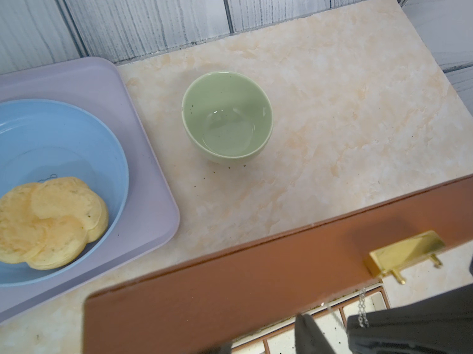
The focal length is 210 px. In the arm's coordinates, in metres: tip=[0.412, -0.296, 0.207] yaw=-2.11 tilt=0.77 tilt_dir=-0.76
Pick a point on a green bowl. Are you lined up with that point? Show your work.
Green bowl: at (228, 114)
Where the gripper would land if lowered vertically: (256, 317)
Offset right in the picture ≈ -0.006 m
Offset up in the picture ≈ 0.211 m
Picture right, in the arm's axes = (cos(yaw), sin(yaw)) = (cos(-2.11), sin(-2.11)) = (-0.513, -0.858)
Picture up, in the arm's axes = (-sin(yaw), cos(yaw)) = (0.858, -0.513)
Move = offset right * picture right + offset up * picture up = -0.006 * (-0.513, -0.858) + 0.211 * (0.858, -0.513) = (0.184, -0.103) m
New position = tip + move = (0.412, -0.296) + (0.184, -0.103) = (0.596, -0.399) m
Length of the move = sqrt(0.184^2 + (-0.103)^2) = 0.211 m
Lined up (within 0.02 m)? 0.211 >= 0.02, so no
